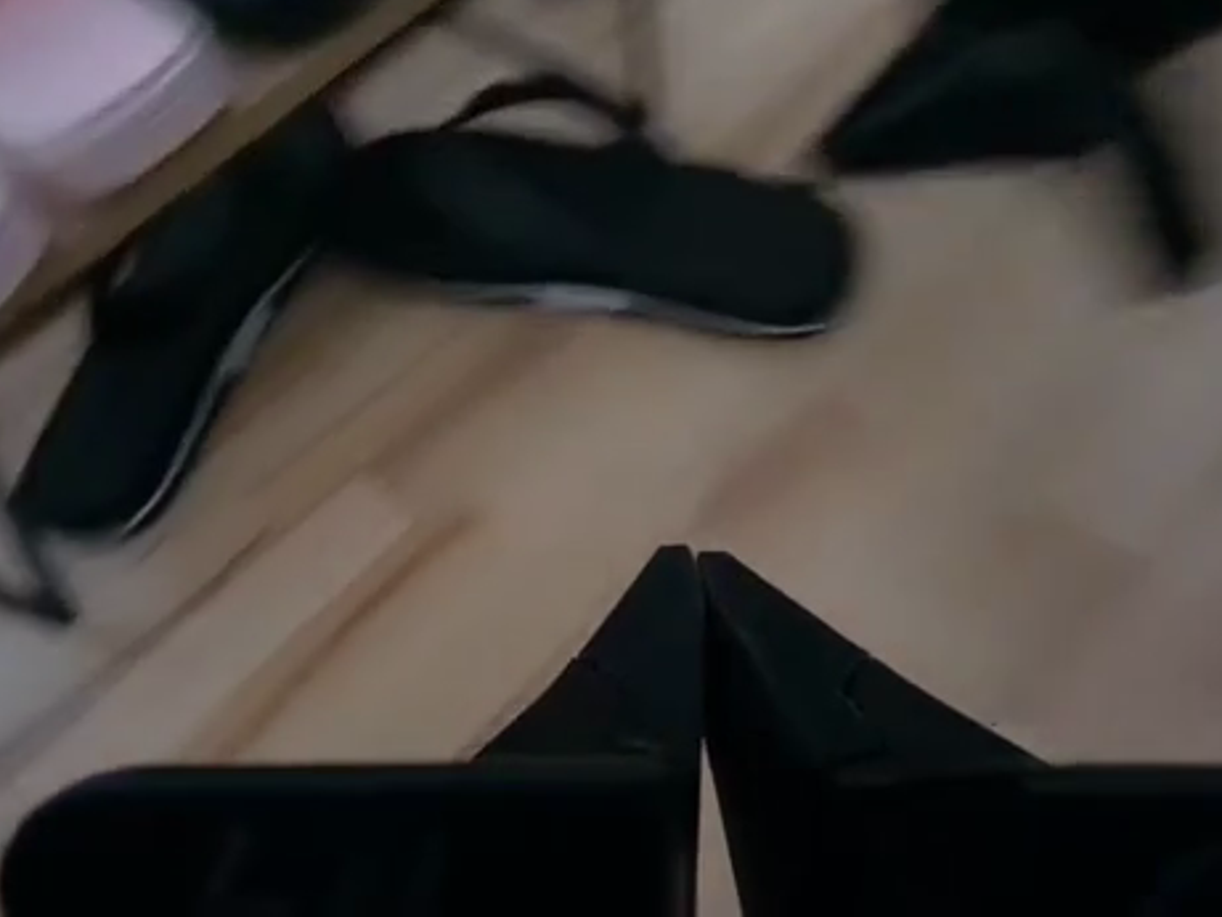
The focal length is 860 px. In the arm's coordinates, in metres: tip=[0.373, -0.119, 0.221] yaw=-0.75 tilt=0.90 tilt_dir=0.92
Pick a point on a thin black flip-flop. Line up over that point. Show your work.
Thin black flip-flop: at (584, 229)
Where the gripper would land: (730, 831)
Error right in the picture ≈ -0.051 m
Error up in the picture ≈ 0.274 m
Picture right, in the arm's axes = (cos(yaw), sin(yaw)) = (cos(-0.75), sin(-0.75)) = (0.732, -0.682)
Picture up, in the arm's axes = (-sin(yaw), cos(yaw)) = (0.682, 0.732)
Move = error right * picture right + error up * picture up = -0.051 * (0.732, -0.682) + 0.274 * (0.682, 0.732) = (0.150, 0.235) m
Goal = tip + move = (0.373, -0.119) + (0.150, 0.235) = (0.523, 0.116) m
Length of the move = sqrt(0.150^2 + 0.235^2) = 0.279 m
Already lined up (within 0.02 m)? 0.279 >= 0.02, so no
